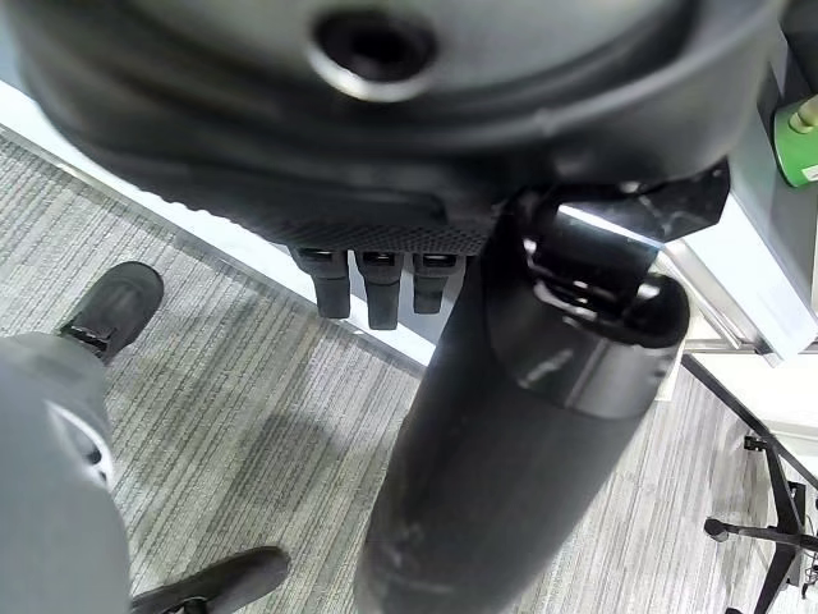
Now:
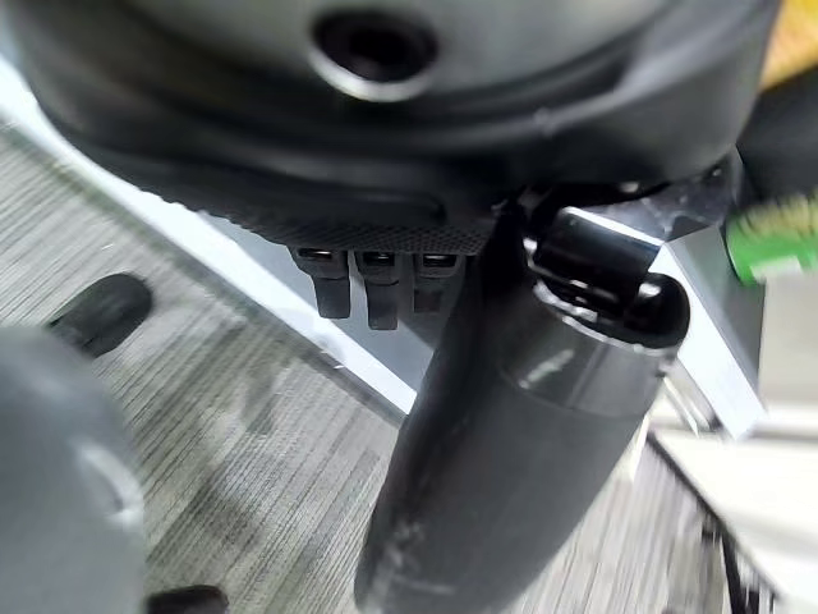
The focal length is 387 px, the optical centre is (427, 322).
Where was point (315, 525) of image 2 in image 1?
[358, 480]
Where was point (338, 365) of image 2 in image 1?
[357, 330]
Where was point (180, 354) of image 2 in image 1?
[200, 337]
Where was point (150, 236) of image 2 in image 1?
[148, 217]
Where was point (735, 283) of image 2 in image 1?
[783, 187]
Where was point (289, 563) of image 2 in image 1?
[340, 517]
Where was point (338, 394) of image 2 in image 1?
[361, 356]
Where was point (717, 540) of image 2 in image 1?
[760, 448]
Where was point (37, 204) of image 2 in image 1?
[26, 204]
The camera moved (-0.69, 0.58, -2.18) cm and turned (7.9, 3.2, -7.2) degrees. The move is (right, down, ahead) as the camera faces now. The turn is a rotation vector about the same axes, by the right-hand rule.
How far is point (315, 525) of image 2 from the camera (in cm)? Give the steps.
Match in image 1: (358, 480)
Lens distortion: small
Corrected for the turn = (358, 480) rotated by (-7.9, -3.2, 7.2) degrees = (305, 537)
Shift in y = 537 - 525 = 12 px
Pixels from centre = 537 - 322 = 215 px
Depth = (focal length * move down - pixels from centre * move ahead) / shift = (387 * 0.58 - 215 * (-2.18)) / 12 = (224.46 - (-468.7)) / 12 = 693.16 / 12 = 57.8 cm
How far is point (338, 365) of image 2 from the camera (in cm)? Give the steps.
Match in image 1: (357, 330)
Lens distortion: small
Corrected for the turn = (357, 330) rotated by (-7.9, -3.2, 7.2) degrees = (330, 374)
Shift in y = 374 - 365 = 9 px, too small to triangulate
Estimated depth ~ 62.2 cm
